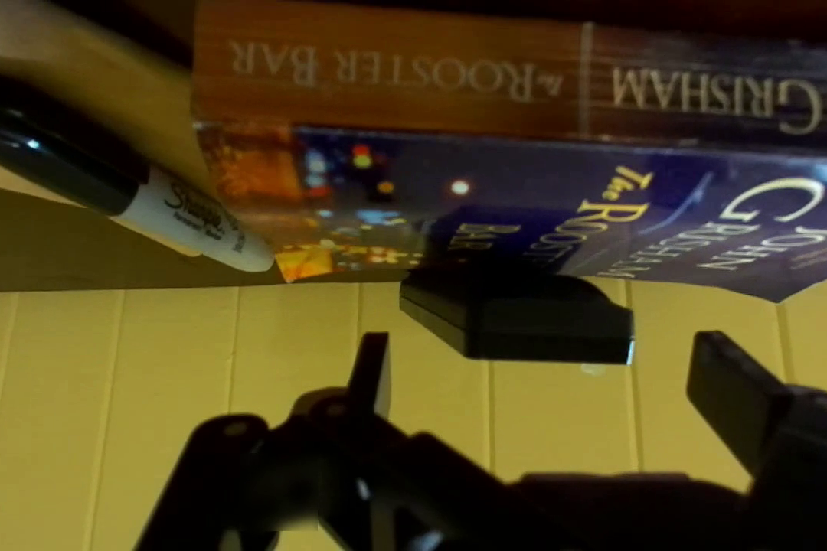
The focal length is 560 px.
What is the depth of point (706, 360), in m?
0.151
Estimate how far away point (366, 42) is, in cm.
10.8
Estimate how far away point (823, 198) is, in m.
0.127
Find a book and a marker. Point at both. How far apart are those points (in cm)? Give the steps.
Book: pixel (635, 155), depth ≈ 11.3 cm
Marker: pixel (8, 121), depth ≈ 13.0 cm
Gap across the image ≈ 13.9 cm
Depth gap = 13.0 - 11.3 = 1.7 cm
Total distance = sqrt(gap across the image^2 + depth gap^2) = sqrt(13.9^2 + 1.7^2) = 14.0 cm
